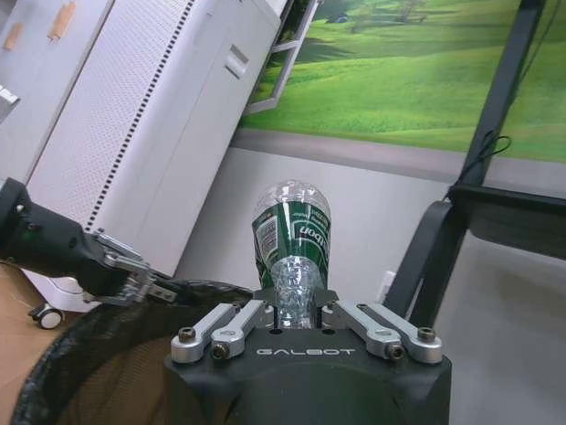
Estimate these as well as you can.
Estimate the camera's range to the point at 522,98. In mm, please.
849 mm.
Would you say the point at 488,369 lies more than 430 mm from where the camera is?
Yes.
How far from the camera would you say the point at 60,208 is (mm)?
952 mm.
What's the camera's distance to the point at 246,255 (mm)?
1183 mm.
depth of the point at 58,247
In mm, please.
272 mm.
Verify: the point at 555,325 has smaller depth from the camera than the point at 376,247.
Yes.
